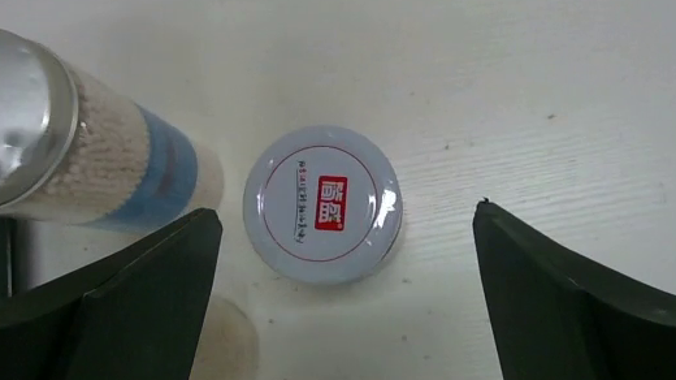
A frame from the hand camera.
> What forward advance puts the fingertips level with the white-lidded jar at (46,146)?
Around 2.3 cm forward.
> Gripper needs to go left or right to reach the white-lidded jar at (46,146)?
left
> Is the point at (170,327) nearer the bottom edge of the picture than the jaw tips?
Yes.
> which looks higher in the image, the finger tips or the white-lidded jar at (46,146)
The white-lidded jar at (46,146) is higher in the image.
